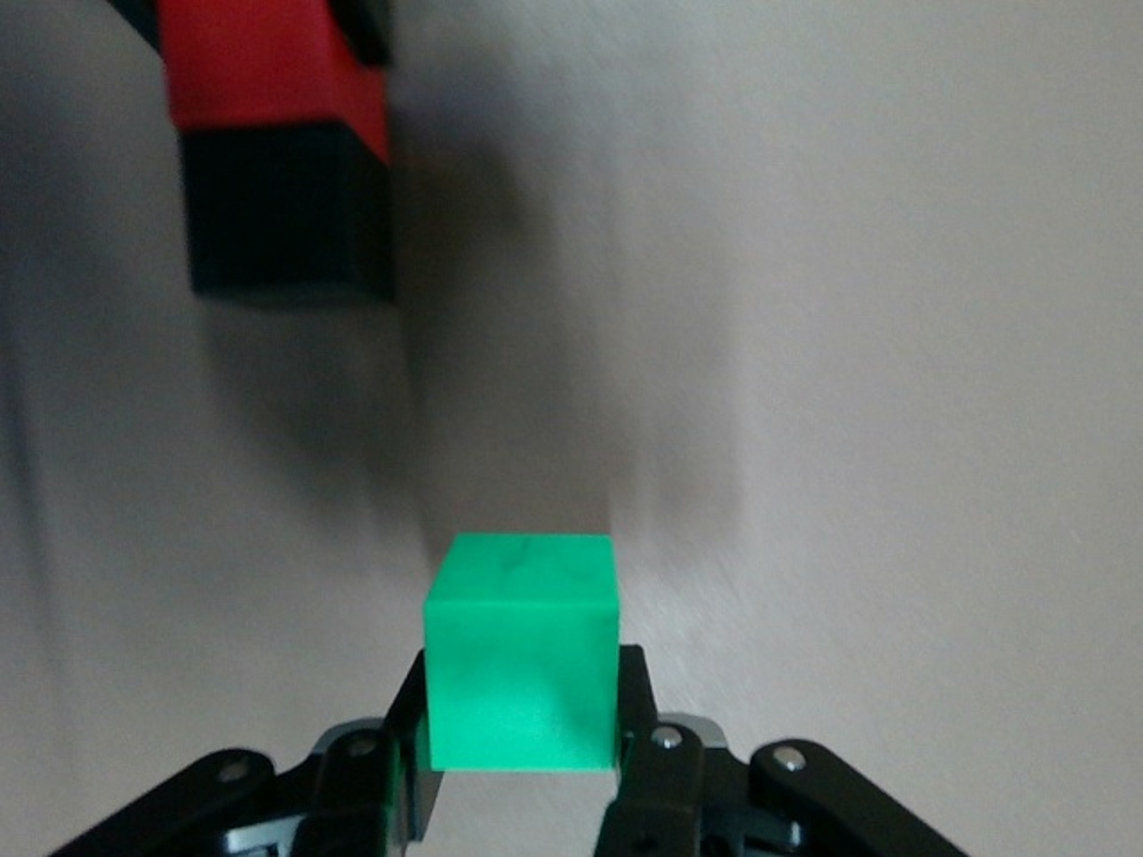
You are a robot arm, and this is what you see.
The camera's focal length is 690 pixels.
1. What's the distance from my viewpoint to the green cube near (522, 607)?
The green cube near (522, 607) has a depth from the camera of 0.124 m.
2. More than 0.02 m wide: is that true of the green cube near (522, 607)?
Yes
